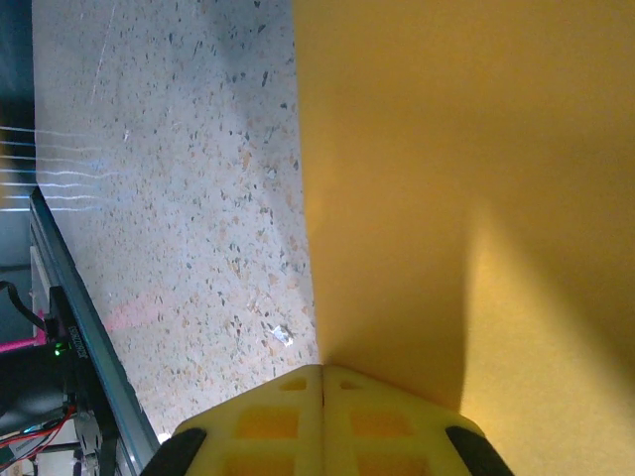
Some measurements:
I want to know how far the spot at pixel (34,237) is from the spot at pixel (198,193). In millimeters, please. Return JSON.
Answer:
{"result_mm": 511}
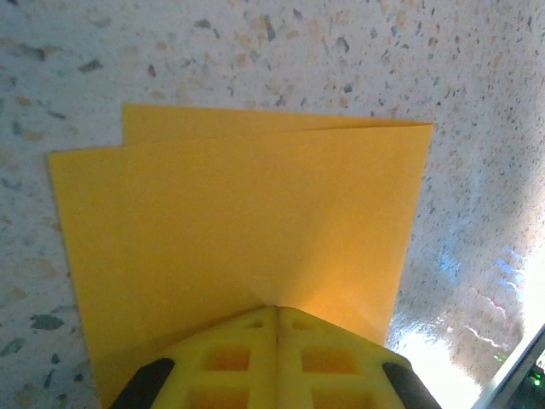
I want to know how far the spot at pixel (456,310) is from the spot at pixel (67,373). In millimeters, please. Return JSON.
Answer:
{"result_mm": 192}
